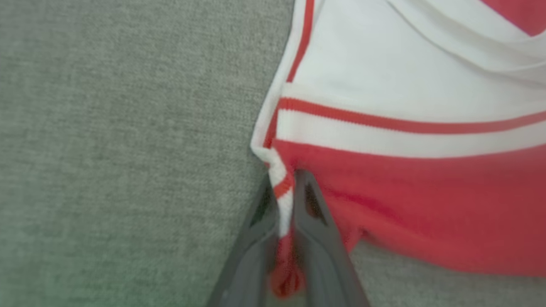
What's the depth to point column 261, row 25?

11.5 centimetres

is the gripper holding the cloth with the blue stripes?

it's holding a cloth, but the stripes on it are red, not blue.

Depth of point column 519, row 250 from the viewer?

10.4 centimetres

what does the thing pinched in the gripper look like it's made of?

it looks like soft, thin woven or knit fabric.

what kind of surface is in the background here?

a plain grey, fabric-like surface

How far into the scene is the garment at pixel column 509, row 215, counting from the camera?

10.8 centimetres

